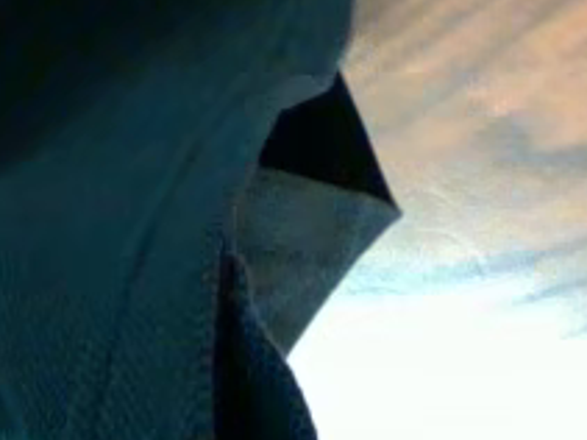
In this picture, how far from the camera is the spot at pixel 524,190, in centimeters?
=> Somewhere near 32.2 centimeters.
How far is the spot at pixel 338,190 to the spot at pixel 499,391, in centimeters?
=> About 9.6 centimeters apart.
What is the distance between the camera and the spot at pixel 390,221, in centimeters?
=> Approximately 32.3 centimeters.
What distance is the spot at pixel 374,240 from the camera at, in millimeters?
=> Around 325 millimeters.
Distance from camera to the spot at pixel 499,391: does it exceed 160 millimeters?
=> Yes.
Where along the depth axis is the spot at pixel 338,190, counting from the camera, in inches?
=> I'd say 12.4 inches.
